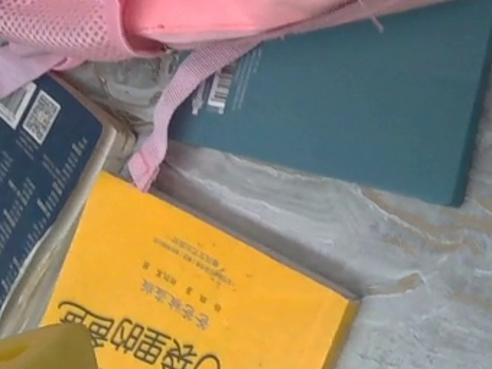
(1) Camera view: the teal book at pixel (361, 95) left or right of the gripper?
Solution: right
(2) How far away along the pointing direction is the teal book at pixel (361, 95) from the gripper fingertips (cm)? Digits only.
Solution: 15.0
